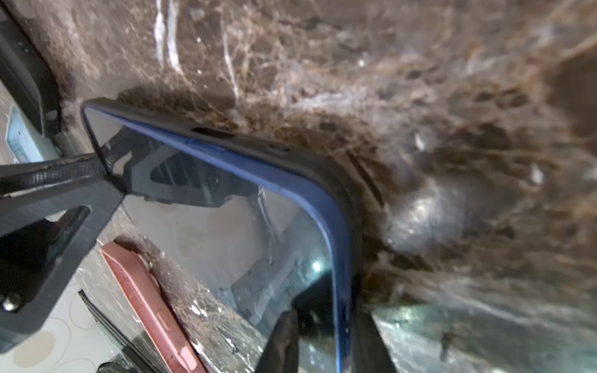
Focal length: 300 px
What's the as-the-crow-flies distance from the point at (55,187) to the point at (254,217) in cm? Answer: 11.2
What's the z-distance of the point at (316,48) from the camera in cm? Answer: 6.9
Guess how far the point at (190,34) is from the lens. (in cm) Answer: 9.5
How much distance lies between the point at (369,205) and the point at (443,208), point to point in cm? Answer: 2.0
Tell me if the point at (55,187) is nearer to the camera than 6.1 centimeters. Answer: No.
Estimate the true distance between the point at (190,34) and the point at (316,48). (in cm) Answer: 4.9
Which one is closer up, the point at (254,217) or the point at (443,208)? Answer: point at (443,208)
